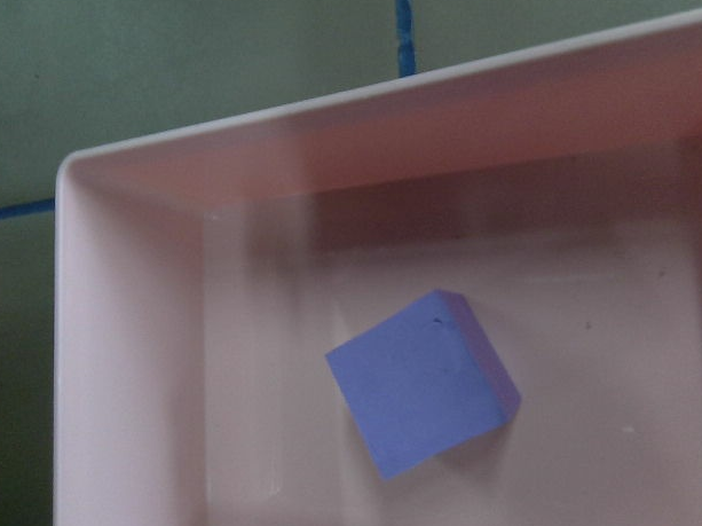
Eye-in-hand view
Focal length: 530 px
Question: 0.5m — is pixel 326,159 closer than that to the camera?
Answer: yep

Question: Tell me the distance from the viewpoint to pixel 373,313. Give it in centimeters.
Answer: Close to 30.2cm.

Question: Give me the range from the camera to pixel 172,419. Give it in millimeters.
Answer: 323mm or so.

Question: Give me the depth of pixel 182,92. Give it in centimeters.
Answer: 37.7cm or so.

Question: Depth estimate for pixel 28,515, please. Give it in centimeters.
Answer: 41.1cm or so.

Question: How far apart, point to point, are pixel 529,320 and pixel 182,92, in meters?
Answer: Best guess: 0.280m.

